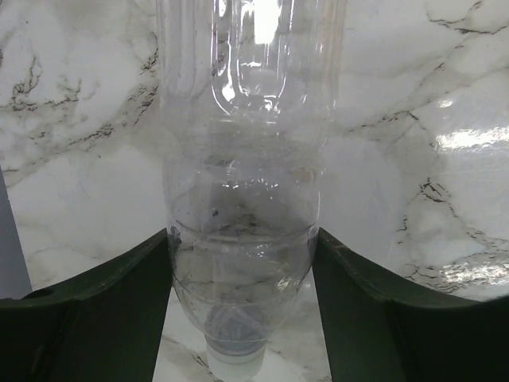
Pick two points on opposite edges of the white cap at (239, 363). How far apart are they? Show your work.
Real size ≈ 3.3 cm
Edges: (208, 362), (262, 364)
Apparent size = √((262 − 208)² + (364 − 362)²) = 54 px
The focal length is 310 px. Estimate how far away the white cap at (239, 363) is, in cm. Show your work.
Depth = focal length × real size / apparent size = 310 × 3.3 / 54 = 18.9 cm
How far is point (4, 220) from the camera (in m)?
0.215
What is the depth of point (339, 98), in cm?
14.4
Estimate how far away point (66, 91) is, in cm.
17.6
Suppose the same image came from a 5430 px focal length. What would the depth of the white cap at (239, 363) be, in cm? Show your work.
Depth = focal length × real size / apparent size = 5430 × 3.3 / 54 = 331.8 cm
